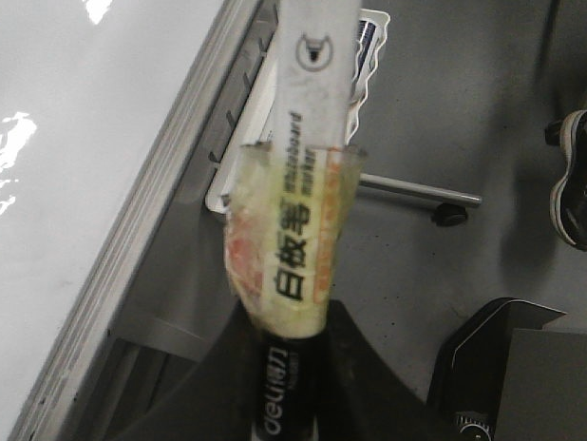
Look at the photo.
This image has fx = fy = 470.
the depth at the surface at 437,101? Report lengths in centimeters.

123.6 centimeters.

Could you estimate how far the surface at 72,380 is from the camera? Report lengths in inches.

7.8 inches.

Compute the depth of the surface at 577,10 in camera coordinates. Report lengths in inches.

50.8 inches.

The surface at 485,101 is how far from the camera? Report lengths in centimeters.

121.8 centimeters.

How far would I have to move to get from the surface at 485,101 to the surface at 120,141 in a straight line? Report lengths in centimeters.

119.1 centimeters.

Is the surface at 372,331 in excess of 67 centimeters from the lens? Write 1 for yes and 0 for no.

1

